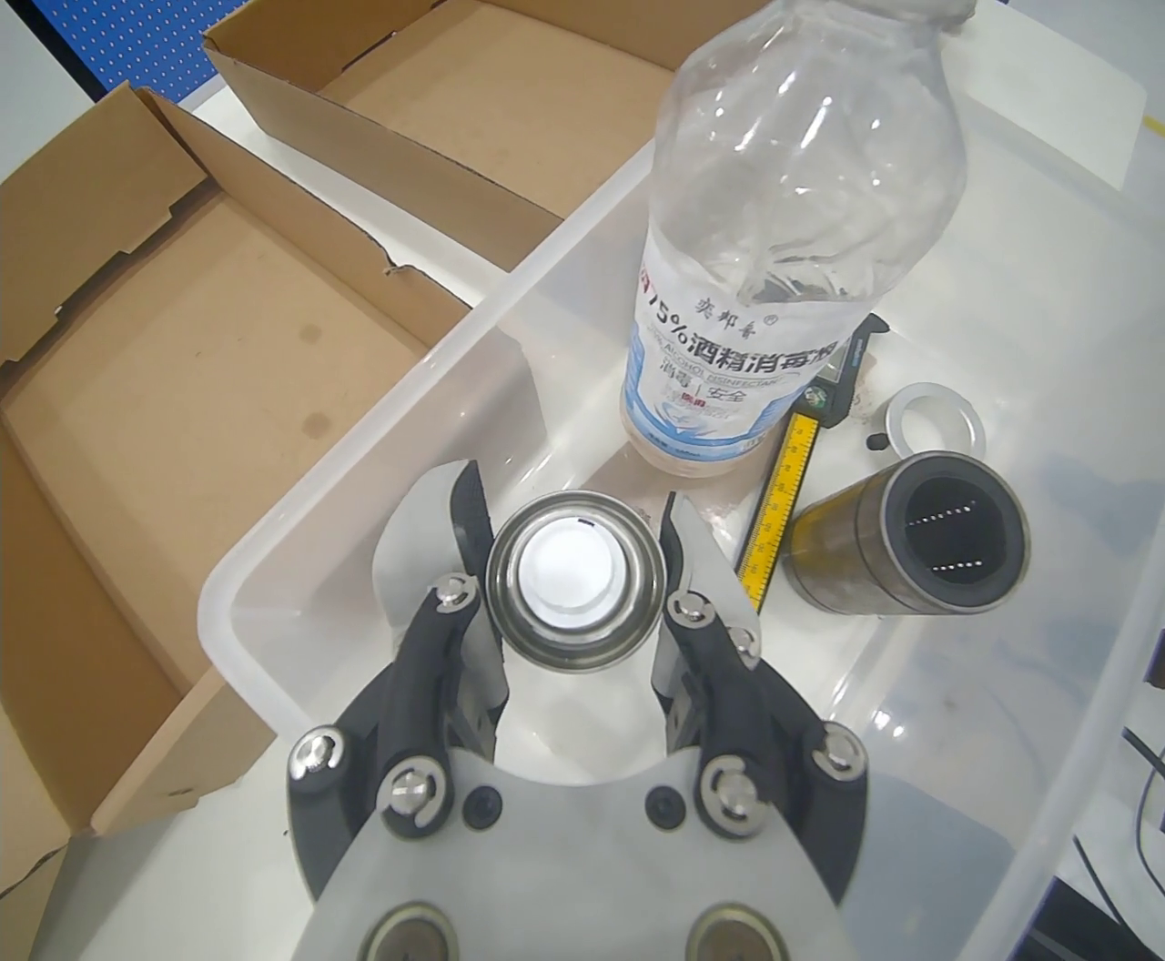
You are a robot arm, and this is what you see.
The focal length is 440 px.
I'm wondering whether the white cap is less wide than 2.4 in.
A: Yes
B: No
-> A
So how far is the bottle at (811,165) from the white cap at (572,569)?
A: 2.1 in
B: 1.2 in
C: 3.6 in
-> C
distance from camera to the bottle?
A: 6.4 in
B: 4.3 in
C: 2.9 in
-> C
